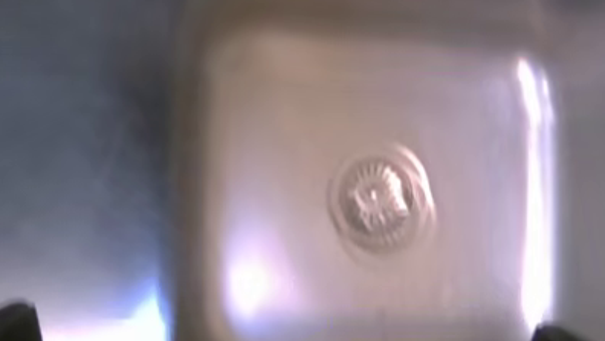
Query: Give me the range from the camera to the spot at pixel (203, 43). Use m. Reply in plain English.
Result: The camera depth at the spot at pixel (203, 43) is 0.370 m.
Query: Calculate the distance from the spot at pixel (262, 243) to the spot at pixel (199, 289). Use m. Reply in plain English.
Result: As the crow flies, the spot at pixel (262, 243) to the spot at pixel (199, 289) is 0.058 m.
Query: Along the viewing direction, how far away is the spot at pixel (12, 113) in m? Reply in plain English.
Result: Along the camera's viewing axis, the spot at pixel (12, 113) is 0.320 m out.
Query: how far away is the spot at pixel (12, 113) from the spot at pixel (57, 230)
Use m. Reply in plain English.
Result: Taking depth into account, the spot at pixel (57, 230) and the spot at pixel (12, 113) are 0.082 m apart.
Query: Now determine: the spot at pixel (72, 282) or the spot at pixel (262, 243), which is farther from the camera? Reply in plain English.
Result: Of the spot at pixel (72, 282) and the spot at pixel (262, 243), the more distant from the viewpoint is the spot at pixel (262, 243).
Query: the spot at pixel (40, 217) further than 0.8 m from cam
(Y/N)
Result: N
